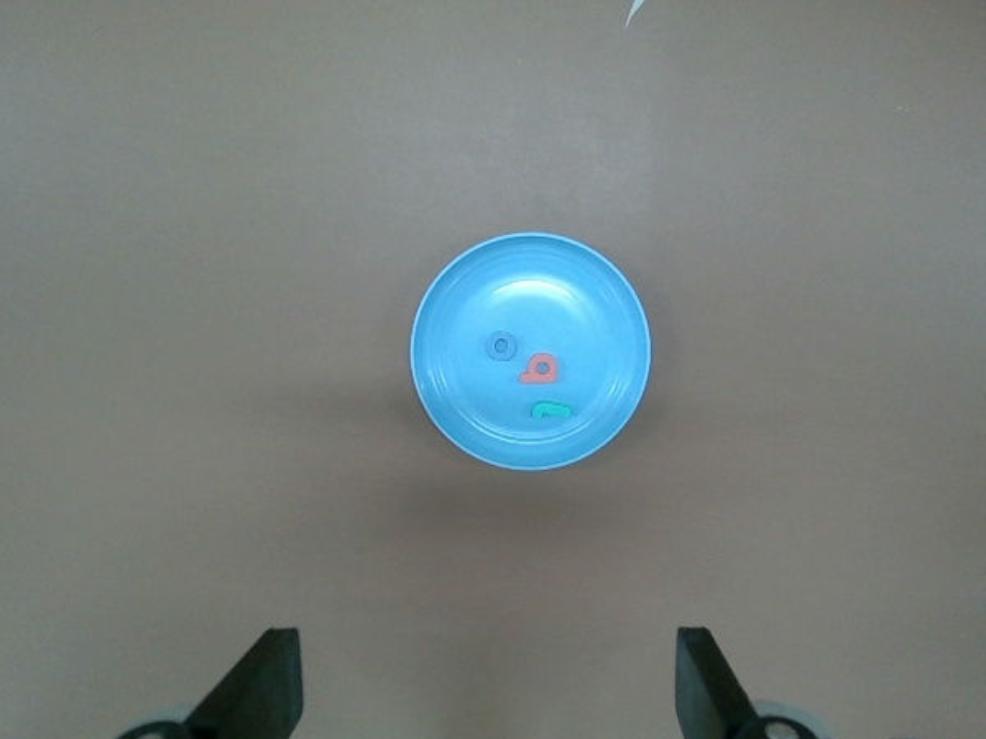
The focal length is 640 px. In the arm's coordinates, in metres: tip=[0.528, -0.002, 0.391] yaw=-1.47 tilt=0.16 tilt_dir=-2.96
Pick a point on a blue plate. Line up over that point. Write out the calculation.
Blue plate: at (531, 335)
Spot straight below the gripper: (512, 363)
Offset right in the picture: about 0.017 m
Offset up in the picture: about 0.022 m
Picture right, in the arm's axes = (cos(yaw), sin(yaw)) = (cos(-1.47), sin(-1.47)) = (0.101, -0.995)
Picture up, in the arm's axes = (-sin(yaw), cos(yaw)) = (0.995, 0.101)
Move = offset right * picture right + offset up * picture up = 0.017 * (0.101, -0.995) + 0.022 * (0.995, 0.101) = (0.024, -0.015) m
Goal = tip + move = (0.528, -0.002) + (0.024, -0.015) = (0.552, -0.017) m
Distance to move = sqrt(0.024^2 + (-0.015)^2) = 0.028 m
Lined up already (within 0.02 m)? 0.028 >= 0.02, so no
